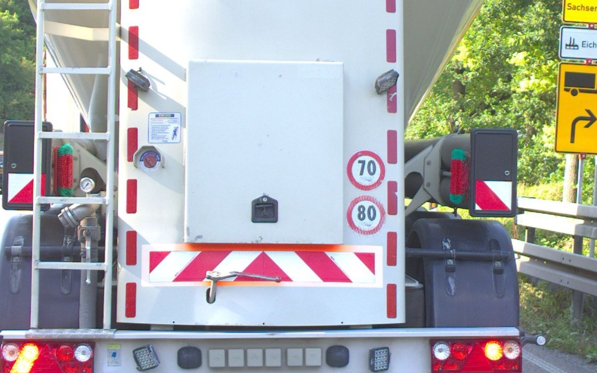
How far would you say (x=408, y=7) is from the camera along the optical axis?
7464 mm

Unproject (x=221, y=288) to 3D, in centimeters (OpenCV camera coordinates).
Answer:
(-35, 46, 717)

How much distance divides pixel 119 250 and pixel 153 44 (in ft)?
3.32

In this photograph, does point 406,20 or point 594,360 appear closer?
point 406,20

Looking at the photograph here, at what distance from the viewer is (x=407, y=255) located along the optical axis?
7234mm

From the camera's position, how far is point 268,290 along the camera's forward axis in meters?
7.14

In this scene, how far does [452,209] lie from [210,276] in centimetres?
187

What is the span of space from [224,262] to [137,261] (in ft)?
1.36

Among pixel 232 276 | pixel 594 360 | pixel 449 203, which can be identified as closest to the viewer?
pixel 232 276

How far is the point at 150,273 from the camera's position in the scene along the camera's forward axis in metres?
7.24

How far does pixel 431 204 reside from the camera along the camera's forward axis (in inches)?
336

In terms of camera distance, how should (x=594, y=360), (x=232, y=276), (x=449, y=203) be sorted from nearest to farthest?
(x=232, y=276), (x=449, y=203), (x=594, y=360)

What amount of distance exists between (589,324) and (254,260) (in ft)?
22.2

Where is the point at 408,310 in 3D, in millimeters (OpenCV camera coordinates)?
(512, 571, 7231)

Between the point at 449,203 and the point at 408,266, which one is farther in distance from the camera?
the point at 449,203

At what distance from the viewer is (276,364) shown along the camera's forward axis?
7.15m

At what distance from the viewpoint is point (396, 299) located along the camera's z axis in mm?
7293

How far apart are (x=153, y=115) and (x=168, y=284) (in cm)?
81

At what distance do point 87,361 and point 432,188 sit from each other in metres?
2.68

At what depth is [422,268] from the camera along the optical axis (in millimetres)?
8312

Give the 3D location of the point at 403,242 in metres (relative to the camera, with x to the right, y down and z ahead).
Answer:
(0.49, 0.26, 7.27)

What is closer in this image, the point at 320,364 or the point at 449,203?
the point at 320,364

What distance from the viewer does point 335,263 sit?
7166 mm
